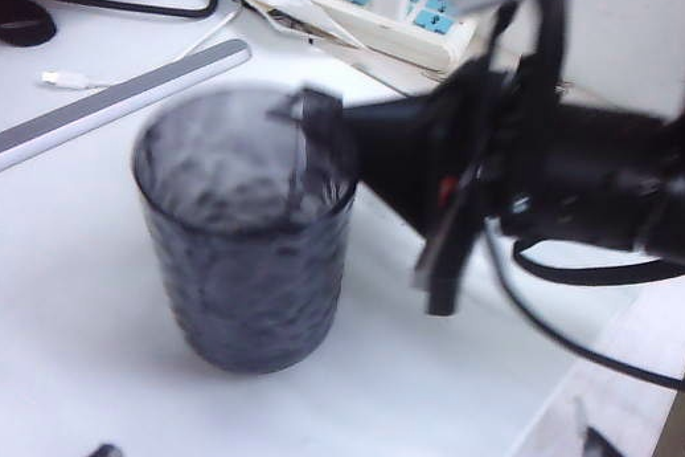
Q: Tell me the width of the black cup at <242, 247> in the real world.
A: About 7.2 cm.
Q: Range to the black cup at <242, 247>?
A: That's 19.7 cm.
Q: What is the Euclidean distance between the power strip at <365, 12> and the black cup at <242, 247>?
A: I get 42.8 cm.
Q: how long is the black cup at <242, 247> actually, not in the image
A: 12.3 cm end to end.
